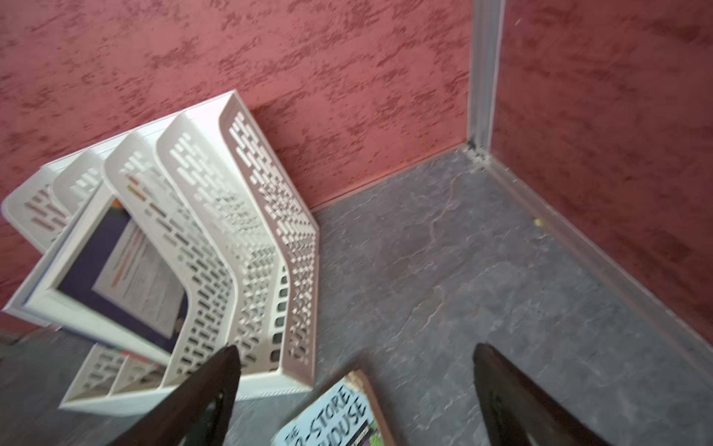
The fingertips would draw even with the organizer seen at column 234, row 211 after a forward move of 0.342 m.
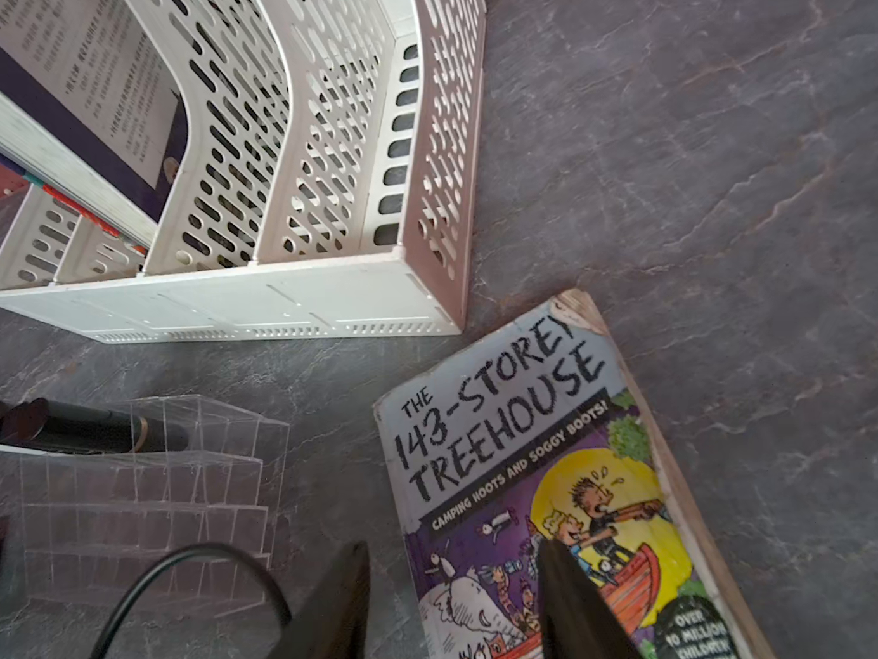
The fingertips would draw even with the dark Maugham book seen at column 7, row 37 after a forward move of 0.148 m.
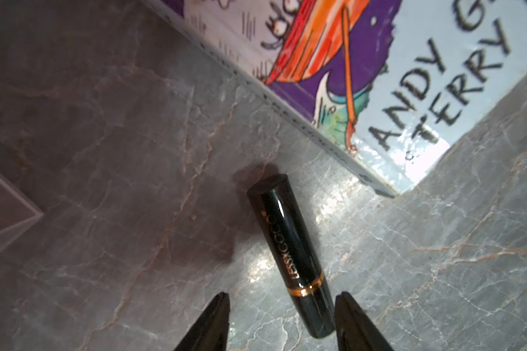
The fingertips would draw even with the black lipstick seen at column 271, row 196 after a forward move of 0.013 m.
